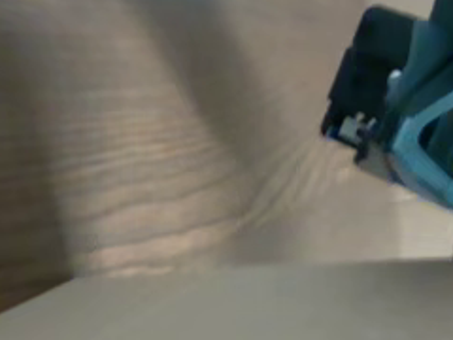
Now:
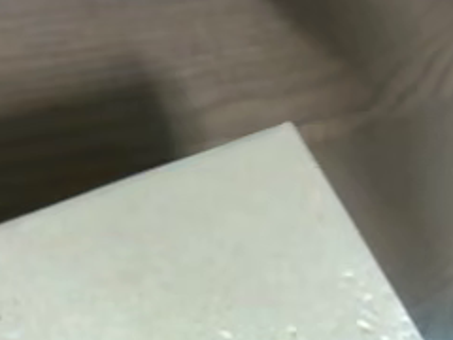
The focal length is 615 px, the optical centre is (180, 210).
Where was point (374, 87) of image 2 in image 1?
[253, 191]
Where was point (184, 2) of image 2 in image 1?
[98, 91]
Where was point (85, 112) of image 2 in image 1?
out of view
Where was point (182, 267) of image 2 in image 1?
out of view
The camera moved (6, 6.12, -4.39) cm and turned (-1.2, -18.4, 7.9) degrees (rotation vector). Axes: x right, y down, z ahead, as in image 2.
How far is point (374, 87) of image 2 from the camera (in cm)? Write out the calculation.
Same point in image 1: (253, 191)
Lens distortion: small
Corrected for the turn = (253, 191) rotated by (1.2, 18.4, -7.9) degrees = (464, 150)
Disparity in x = 464 - 374 = 90 px
Pixels from centre = 464 - 180 = 284 px
Depth = (focal length * move right - pixels from centre * move ahead) / disparity = (615 * 6 - 284 * (-4.39)) / 90 = (3690 - (-1246.76)) / 90 = 4936.76 / 90 = 54.9 cm
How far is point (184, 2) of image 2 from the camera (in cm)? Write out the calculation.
Same point in image 1: (98, 91)
Lens distortion: small
Corrected for the turn = (98, 91) rotated by (1.2, 18.4, -7.9) degrees = (280, 76)
Disparity in x = 280 - 184 = 96 px
Pixels from centre = 280 - 180 = 100 px
Depth = (focal length * move right - pixels from centre * move ahead) / disparity = (615 * 6 - 100 * (-4.39)) / 96 = (3690 - (-439)) / 96 = 4129 / 96 = 43.0 cm
